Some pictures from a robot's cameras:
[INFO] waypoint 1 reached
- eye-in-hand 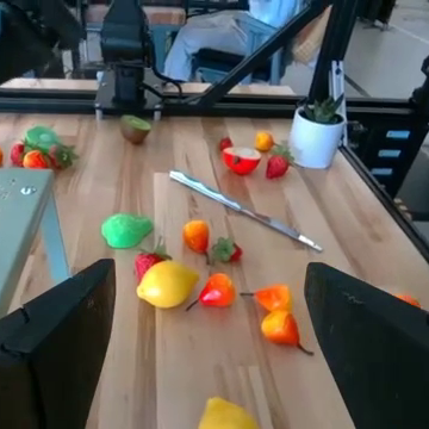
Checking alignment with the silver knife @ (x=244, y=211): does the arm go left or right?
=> Looks like right.
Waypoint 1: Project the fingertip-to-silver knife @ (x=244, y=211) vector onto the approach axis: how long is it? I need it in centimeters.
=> About 37.5 cm.
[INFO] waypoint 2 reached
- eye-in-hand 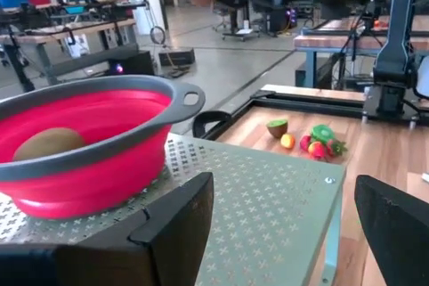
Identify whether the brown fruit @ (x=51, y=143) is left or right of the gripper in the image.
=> Left!
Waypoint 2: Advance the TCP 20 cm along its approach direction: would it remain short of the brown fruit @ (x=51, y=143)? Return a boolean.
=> False
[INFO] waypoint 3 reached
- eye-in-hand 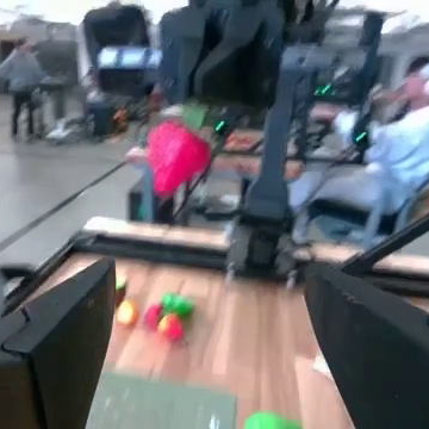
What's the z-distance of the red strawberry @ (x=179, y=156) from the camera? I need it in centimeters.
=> Somewhere near 18.6 cm.
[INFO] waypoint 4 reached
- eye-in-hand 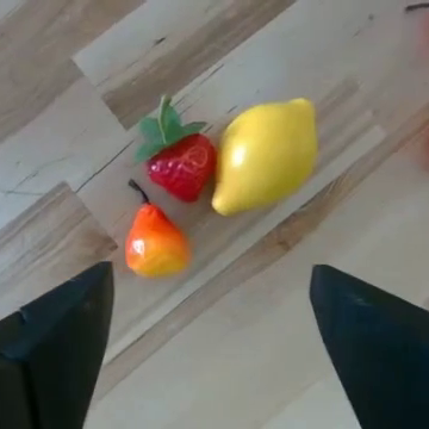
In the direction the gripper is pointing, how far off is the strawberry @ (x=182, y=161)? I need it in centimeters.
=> 7.1 cm forward.
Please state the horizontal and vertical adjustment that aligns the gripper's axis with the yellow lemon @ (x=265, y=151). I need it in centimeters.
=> Move 2.9 cm to the right and 2.5 cm up to align with the yellow lemon @ (x=265, y=151).
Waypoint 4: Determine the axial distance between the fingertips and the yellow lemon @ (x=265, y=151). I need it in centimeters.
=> About 6.9 cm along the axis.
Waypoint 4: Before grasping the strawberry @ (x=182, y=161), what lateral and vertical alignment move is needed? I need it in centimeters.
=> You'd go 0.8 cm to the left and 2.0 cm up.
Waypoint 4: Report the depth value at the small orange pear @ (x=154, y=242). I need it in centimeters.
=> Depth: 17.7 cm.
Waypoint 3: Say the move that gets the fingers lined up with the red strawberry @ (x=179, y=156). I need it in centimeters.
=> The offset is 0.8 cm to the left and 1.9 cm up.
